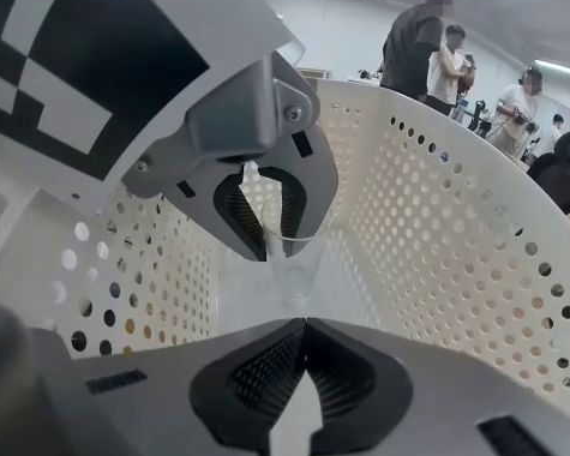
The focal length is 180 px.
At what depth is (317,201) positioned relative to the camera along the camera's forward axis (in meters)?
0.12

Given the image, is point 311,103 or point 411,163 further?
point 411,163

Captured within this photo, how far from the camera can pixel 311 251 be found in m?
0.14

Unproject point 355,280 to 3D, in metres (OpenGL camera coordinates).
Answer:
(0.104, -0.078, -0.250)

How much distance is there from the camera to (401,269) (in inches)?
7.39

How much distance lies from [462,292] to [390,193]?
132 millimetres

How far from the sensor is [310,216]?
12.8 centimetres

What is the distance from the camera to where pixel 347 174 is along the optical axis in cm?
24.3

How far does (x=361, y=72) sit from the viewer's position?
99.76 inches

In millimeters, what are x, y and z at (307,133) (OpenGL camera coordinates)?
(12, 53, -95)

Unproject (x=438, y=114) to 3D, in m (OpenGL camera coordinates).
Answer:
(0.132, 0.103, -0.111)

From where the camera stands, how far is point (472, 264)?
10.1 centimetres

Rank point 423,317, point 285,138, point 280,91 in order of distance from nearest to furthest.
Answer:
point 280,91 → point 285,138 → point 423,317

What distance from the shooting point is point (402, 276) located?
18.6 centimetres

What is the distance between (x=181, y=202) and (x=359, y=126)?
20.8 cm

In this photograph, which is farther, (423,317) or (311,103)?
(423,317)

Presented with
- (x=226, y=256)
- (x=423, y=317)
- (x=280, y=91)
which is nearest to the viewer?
(x=280, y=91)

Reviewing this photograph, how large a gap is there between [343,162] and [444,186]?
134 millimetres

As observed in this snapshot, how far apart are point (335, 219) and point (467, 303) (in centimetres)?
22.9

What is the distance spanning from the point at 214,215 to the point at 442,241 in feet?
0.64

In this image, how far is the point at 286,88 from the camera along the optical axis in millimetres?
77

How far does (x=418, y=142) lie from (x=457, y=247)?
0.354ft

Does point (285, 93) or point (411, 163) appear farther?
point (411, 163)
